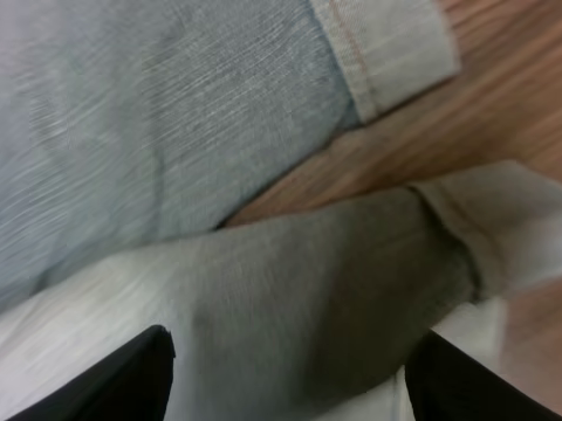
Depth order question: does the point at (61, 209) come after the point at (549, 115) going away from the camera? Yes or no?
yes

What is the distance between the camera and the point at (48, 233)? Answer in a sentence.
The point at (48, 233) is at a depth of 6.4 inches.

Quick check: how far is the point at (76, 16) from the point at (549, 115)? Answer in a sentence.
The 3D distance between the point at (76, 16) and the point at (549, 115) comes to 6.8 inches.

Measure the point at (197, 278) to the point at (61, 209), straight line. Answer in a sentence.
The vector from the point at (197, 278) to the point at (61, 209) has a length of 2.6 inches.

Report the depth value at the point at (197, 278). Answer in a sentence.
The estimated depth of the point at (197, 278) from the camera is 5.9 inches.

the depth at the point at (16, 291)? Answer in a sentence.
Measured from the camera, the point at (16, 291) is 6.7 inches away.

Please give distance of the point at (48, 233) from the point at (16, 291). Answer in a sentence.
The direct distance between the point at (48, 233) and the point at (16, 291) works out to 1.3 inches.

